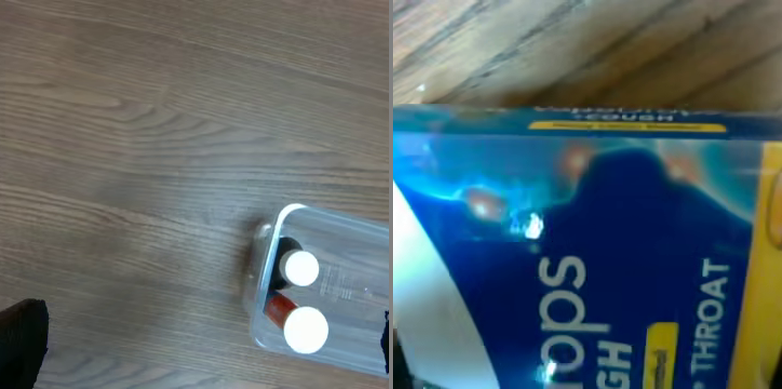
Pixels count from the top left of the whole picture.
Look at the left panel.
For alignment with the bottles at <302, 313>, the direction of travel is right.
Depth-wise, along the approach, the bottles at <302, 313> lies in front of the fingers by 13 cm.
